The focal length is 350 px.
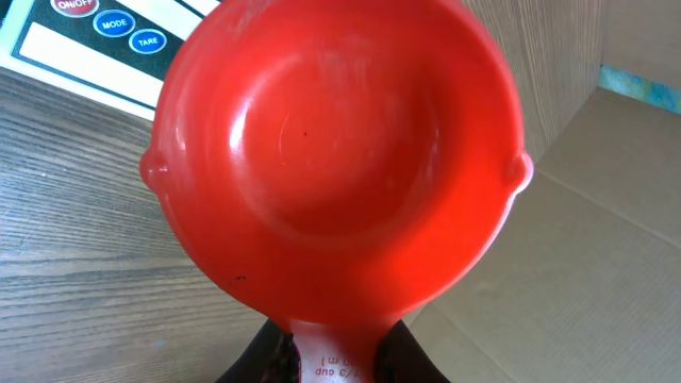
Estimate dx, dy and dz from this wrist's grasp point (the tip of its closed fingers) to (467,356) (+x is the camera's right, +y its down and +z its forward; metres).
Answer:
(0.260, 0.306, 0.613)

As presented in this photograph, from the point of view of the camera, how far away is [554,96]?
605mm

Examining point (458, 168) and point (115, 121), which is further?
point (115, 121)

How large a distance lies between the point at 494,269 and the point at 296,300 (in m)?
0.751

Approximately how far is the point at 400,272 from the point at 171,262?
23.6 centimetres

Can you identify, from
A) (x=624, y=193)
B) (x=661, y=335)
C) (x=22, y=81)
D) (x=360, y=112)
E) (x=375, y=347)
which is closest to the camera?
(x=375, y=347)

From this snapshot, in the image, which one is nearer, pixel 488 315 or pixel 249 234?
pixel 249 234

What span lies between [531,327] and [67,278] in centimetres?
73.7

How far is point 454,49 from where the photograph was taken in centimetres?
7.9

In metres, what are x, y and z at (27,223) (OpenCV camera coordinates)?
(-0.173, 0.017, 0.188)

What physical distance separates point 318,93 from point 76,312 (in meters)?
0.255

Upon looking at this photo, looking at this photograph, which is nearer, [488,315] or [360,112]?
[360,112]

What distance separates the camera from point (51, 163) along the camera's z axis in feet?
0.590

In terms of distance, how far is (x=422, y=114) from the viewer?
88 mm

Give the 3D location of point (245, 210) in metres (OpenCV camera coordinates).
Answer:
(-0.025, 0.005, 0.089)

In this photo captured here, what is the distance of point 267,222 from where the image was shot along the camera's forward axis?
0.298 feet

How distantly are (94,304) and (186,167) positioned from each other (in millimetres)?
234

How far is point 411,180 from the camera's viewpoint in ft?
0.298

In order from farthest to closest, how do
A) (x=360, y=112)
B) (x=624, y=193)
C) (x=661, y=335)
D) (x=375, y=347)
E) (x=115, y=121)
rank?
(x=624, y=193) → (x=661, y=335) → (x=115, y=121) → (x=360, y=112) → (x=375, y=347)

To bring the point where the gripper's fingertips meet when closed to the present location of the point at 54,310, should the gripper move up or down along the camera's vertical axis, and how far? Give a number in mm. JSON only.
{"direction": "down", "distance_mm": 44}

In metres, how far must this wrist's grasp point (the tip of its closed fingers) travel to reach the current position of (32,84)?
0.176

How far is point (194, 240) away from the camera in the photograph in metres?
0.075

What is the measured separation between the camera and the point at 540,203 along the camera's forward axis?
0.732 meters

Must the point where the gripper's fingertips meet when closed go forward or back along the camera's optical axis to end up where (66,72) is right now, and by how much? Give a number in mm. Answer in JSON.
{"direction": "forward", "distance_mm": 55}

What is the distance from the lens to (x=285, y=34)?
0.083 m

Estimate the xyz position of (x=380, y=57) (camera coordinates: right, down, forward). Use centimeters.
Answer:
(1.0, -3.3, 8.6)
